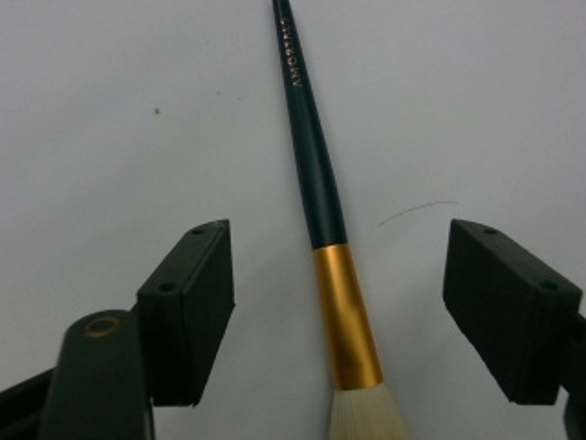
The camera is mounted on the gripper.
1. The spot at pixel (107, 316) or the spot at pixel (528, 173): which one is farther away from the camera?
(A) the spot at pixel (107, 316)
(B) the spot at pixel (528, 173)
(B)
2. Is it the spot at pixel (220, 255) or the spot at pixel (130, 191) that's farther from the camera?
(A) the spot at pixel (130, 191)
(B) the spot at pixel (220, 255)
(A)
3. Give me the depth of the spot at pixel (63, 153).
(A) 4.0cm
(B) 6.2cm
(C) 9.8cm
(D) 15.3cm
(D)
4. Distance from the spot at pixel (292, 107) to the spot at pixel (63, 153)?
(A) 4.0cm
(B) 1.8cm
(C) 8.9cm
(C)
5. Between the spot at pixel (220, 255) and the spot at pixel (107, 316), what's the distance?
(A) 2.8cm
(B) 5.3cm
(C) 10.0cm
(A)
